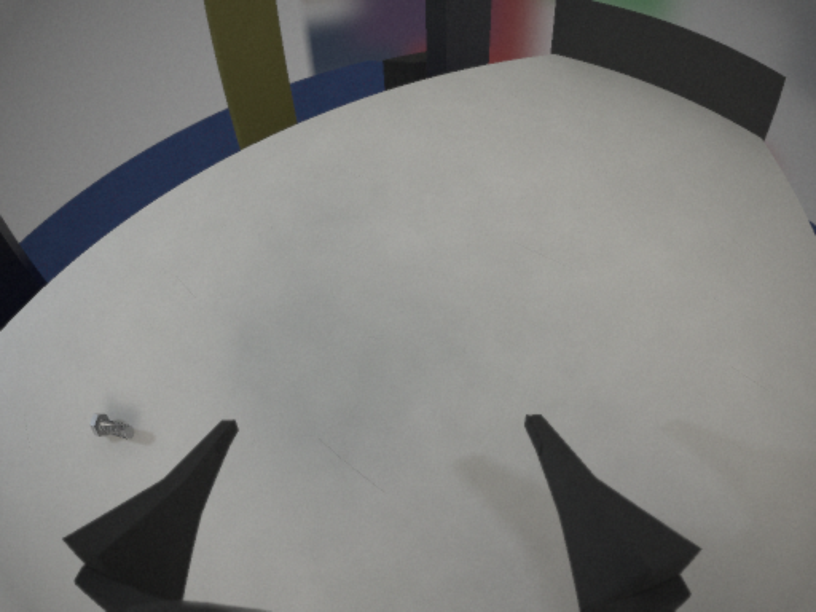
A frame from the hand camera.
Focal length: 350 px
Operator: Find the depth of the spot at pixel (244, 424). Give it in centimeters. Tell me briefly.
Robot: Looks like 15.2 centimeters.
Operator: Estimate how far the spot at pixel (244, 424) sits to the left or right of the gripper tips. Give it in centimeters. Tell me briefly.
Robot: Maybe 6.8 centimeters left.
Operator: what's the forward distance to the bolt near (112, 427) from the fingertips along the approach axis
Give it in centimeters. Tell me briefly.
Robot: That'd be 2.1 centimeters.
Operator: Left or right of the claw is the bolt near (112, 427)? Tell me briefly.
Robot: Left, as far as I can tell.
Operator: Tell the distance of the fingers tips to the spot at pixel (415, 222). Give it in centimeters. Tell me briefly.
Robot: 17.3 centimeters away.
